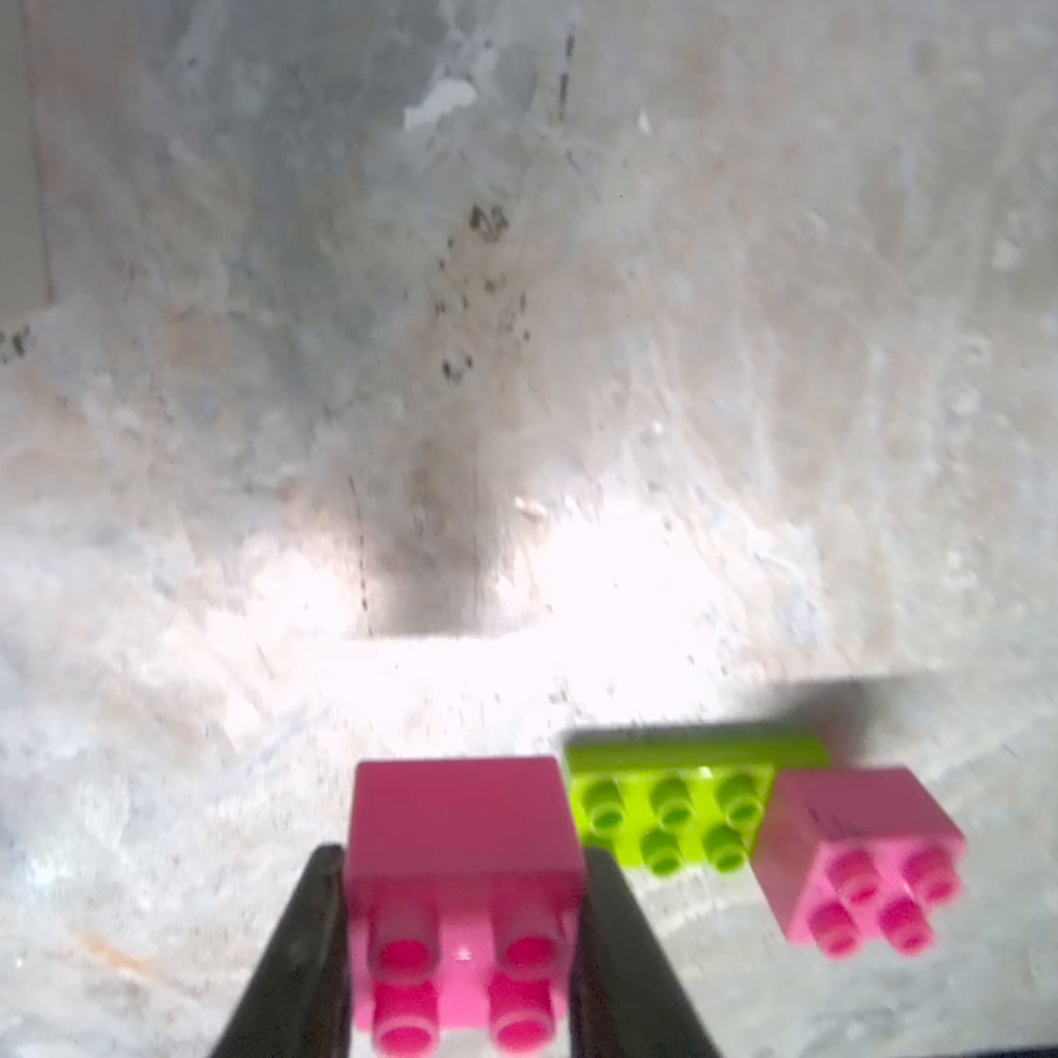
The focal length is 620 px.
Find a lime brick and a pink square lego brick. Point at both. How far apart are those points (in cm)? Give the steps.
Lime brick: pixel (668, 795), depth ~ 14.7 cm
Pink square lego brick: pixel (858, 853), depth ~ 13.5 cm
Offset across the image ~ 3.8 cm
Depth offset = 14.7 - 13.5 = 1.2 cm
Total distance = sqrt(offset across the image**2 + depth offset**2) = sqrt(3.8**2 + 1.2**2) = 4.0 cm
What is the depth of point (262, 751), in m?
0.147
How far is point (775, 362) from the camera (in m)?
0.115
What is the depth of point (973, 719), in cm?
15.6
